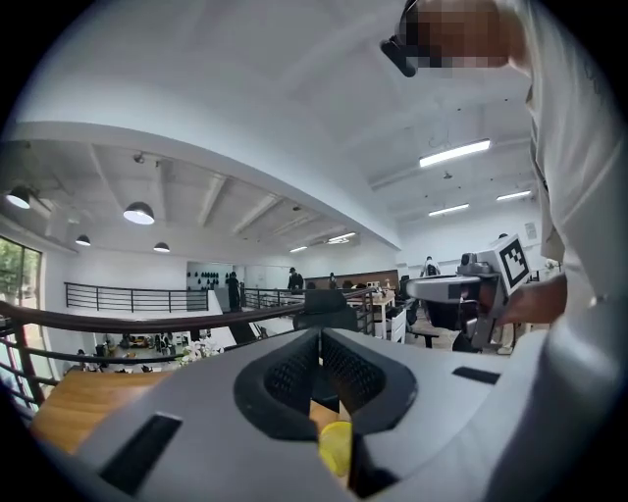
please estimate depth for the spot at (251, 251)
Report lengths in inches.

Looks like 259.6in.

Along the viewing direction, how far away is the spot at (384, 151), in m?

Approximately 2.405m.

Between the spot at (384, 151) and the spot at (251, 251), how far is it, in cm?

The distance is about 632.5cm.

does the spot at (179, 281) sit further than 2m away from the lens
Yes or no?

Yes

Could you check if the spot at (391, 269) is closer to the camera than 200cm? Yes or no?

No

